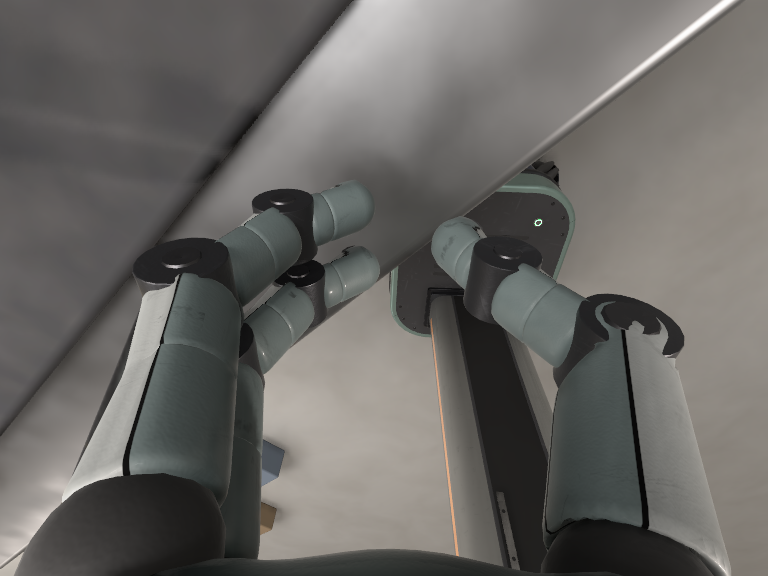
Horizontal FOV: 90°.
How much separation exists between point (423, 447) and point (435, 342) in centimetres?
118.7

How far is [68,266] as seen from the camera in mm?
194

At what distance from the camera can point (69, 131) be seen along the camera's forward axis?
155 millimetres

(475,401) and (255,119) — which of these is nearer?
(255,119)

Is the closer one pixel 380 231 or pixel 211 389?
pixel 211 389

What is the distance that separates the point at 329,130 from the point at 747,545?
3.690 metres

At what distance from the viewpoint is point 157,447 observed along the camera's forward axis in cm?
4.4

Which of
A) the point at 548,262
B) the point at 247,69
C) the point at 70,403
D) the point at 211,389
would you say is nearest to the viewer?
the point at 211,389

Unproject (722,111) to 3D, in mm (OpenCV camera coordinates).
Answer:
(847, -441, 958)

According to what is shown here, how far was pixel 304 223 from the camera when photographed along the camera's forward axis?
0.100 meters

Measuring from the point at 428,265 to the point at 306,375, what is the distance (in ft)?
2.856

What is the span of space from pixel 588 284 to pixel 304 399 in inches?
47.75

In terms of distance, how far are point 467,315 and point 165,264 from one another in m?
0.885

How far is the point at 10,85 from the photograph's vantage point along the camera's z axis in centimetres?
14.5

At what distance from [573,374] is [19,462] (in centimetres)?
46.8

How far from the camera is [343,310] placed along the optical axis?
1.372 meters

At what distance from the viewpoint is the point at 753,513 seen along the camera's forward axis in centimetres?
219.2

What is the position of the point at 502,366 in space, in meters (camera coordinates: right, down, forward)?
(0.245, 0.162, 0.792)

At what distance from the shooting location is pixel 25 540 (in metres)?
0.443

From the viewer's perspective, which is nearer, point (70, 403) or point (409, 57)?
point (409, 57)

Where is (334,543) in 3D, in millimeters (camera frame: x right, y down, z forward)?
(-334, 1724, 2585)

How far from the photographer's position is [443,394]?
0.759 meters

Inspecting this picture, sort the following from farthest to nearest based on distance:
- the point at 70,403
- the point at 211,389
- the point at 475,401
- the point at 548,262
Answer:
the point at 548,262, the point at 475,401, the point at 70,403, the point at 211,389
